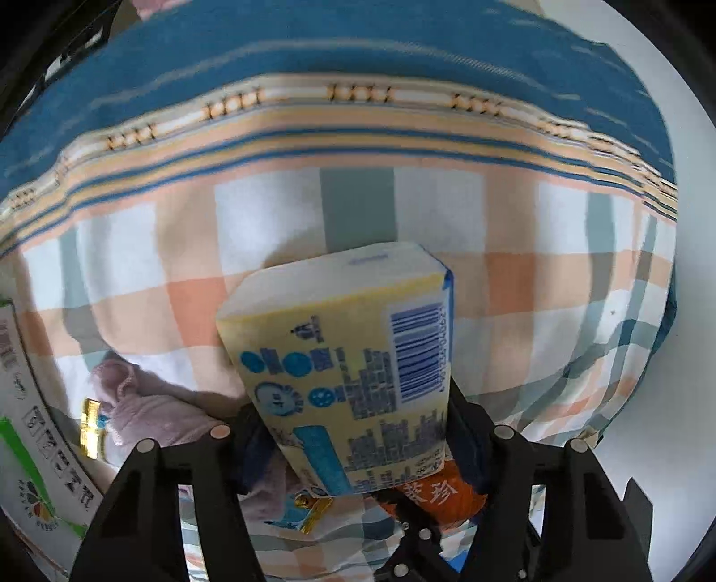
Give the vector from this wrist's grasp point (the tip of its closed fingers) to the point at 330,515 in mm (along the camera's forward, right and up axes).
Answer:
(17, -20, -110)

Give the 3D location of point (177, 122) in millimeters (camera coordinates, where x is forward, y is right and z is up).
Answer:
(71, -71, 71)

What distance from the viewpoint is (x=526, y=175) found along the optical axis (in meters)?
0.097

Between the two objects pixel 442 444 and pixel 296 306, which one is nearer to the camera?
pixel 296 306

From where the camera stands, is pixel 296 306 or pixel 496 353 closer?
pixel 296 306

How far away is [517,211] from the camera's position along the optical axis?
101 mm

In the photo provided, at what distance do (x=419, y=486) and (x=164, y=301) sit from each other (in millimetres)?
158

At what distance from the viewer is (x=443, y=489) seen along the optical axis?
127 mm

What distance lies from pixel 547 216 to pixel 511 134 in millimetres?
41

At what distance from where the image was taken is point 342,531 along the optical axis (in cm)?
15.9

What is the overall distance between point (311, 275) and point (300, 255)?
0.072 feet

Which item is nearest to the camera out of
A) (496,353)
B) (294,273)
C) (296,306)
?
(296,306)

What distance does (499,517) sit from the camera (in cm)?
4.2

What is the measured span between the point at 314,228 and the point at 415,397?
0.218 feet

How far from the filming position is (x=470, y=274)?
108 millimetres

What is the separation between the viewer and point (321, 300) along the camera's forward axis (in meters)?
0.063

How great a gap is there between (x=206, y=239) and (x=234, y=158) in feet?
0.104

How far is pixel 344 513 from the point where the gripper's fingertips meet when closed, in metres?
0.112

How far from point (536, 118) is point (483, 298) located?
3.74 inches

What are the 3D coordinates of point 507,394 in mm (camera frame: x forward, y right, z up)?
(129, 80, -49)

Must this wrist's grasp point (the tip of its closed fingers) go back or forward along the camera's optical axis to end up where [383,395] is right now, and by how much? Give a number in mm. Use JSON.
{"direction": "back", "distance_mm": 57}

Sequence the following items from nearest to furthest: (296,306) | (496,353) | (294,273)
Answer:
(296,306), (294,273), (496,353)

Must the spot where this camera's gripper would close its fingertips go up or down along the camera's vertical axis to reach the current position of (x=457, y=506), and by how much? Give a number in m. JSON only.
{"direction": "down", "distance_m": 0.085}

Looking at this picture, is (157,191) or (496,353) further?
(496,353)

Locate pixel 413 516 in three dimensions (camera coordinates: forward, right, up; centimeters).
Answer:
(11.6, 2.9, -11.7)

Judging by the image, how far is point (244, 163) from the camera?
0.272 feet

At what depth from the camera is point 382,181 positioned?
94 millimetres
